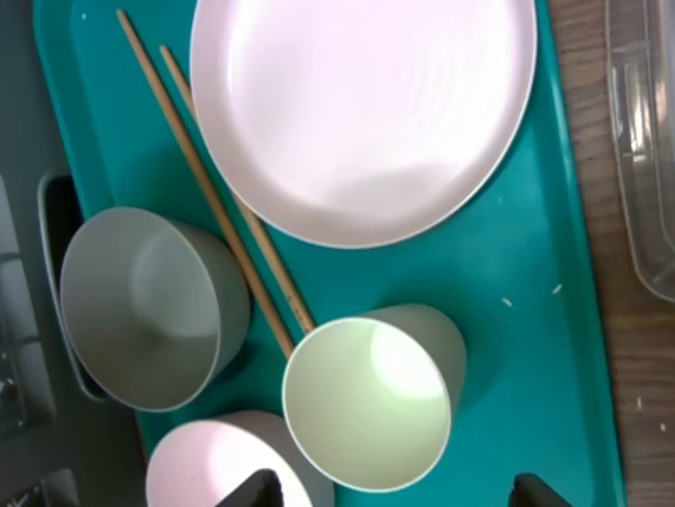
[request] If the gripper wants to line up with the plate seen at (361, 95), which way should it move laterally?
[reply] left
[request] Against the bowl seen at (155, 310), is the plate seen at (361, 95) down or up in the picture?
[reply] up
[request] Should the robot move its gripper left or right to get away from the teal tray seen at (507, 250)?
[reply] left
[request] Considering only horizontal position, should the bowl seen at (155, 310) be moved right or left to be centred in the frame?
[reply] right
